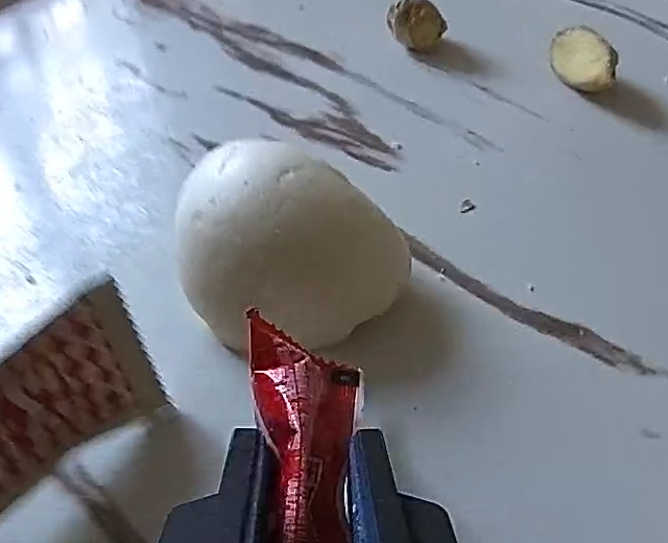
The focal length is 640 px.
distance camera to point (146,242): 0.209 m
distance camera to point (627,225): 0.193 m
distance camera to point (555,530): 0.129 m
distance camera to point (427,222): 0.201 m
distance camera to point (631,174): 0.210 m
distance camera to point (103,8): 0.371 m
